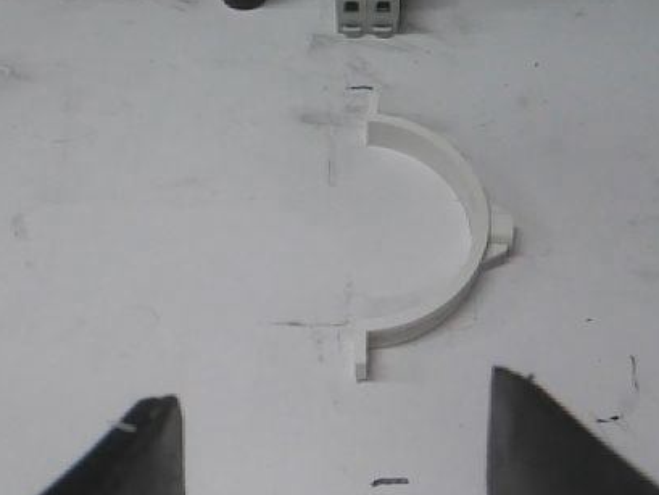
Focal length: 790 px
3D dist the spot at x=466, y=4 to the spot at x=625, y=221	0.164 m.
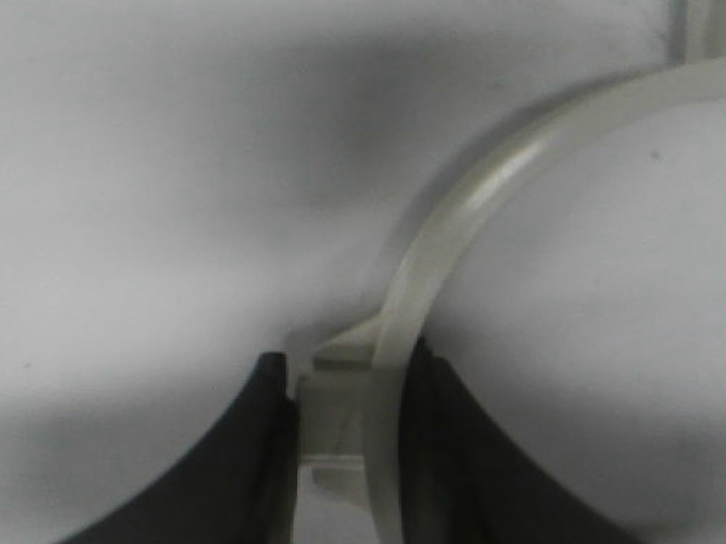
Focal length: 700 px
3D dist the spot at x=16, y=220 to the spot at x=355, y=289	0.063 m.
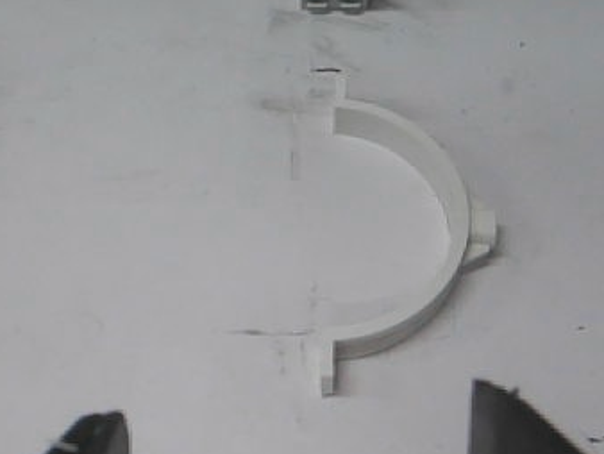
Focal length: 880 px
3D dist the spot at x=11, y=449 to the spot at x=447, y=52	0.274 m.
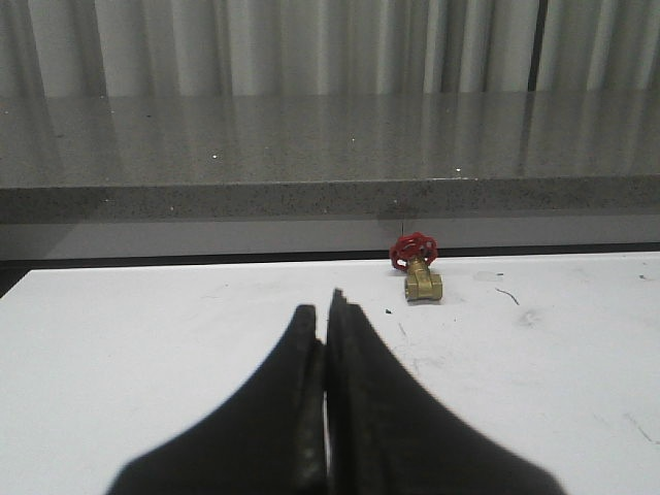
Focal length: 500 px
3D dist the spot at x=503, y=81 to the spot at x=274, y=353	1.106 m.
